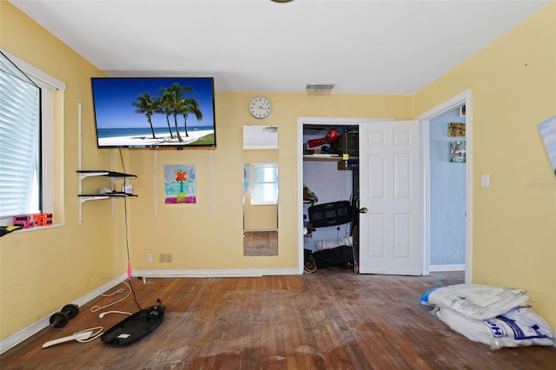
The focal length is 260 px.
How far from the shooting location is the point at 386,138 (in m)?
3.65

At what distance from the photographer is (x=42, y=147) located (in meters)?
2.34

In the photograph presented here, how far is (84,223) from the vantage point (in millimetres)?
2736

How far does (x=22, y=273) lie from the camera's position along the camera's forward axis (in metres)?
2.03

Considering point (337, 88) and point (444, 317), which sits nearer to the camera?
point (444, 317)

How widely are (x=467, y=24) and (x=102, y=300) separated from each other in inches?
174

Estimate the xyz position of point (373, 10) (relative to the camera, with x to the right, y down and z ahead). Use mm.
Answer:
(742, -1358, 2021)

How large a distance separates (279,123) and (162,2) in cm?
202

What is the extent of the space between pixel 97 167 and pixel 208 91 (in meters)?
1.56

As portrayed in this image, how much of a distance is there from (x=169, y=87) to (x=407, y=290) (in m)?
3.57

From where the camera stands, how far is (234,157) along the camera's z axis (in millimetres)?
3650

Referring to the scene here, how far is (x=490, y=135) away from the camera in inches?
97.0

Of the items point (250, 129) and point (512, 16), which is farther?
point (250, 129)

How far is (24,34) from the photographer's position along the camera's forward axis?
2.08 meters

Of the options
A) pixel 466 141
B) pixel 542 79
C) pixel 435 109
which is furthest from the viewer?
pixel 435 109

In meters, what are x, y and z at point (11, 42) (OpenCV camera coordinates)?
(-2.03, -1.08, 1.98)

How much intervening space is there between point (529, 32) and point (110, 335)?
418 cm

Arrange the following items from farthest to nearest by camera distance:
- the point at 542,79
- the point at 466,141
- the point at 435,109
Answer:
the point at 435,109
the point at 466,141
the point at 542,79

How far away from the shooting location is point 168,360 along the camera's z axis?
5.93ft

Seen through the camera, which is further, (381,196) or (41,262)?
(381,196)

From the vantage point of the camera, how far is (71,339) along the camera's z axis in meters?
2.04

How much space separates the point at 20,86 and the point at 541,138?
13.6ft

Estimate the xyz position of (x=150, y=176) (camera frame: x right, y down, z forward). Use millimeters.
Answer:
(-1769, -115, 3604)
